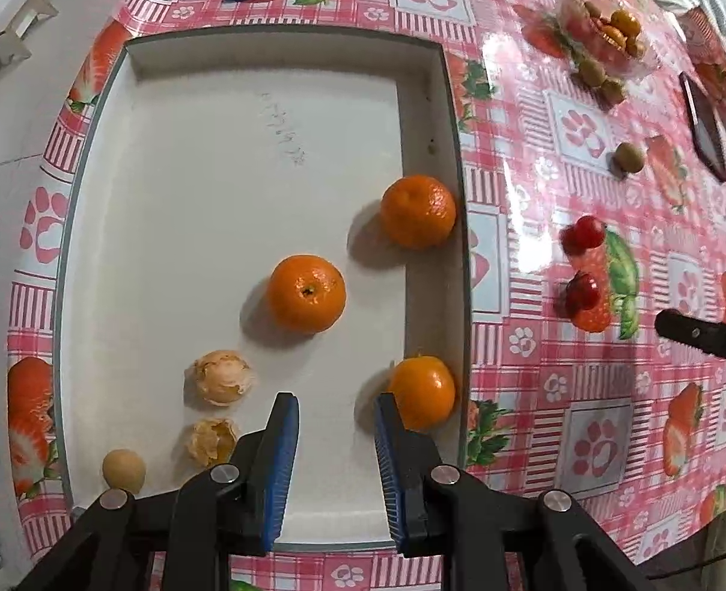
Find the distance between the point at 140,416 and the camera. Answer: roughly 171 millimeters
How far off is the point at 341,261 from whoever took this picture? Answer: roughly 198 millimeters
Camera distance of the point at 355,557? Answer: roughly 181 millimeters
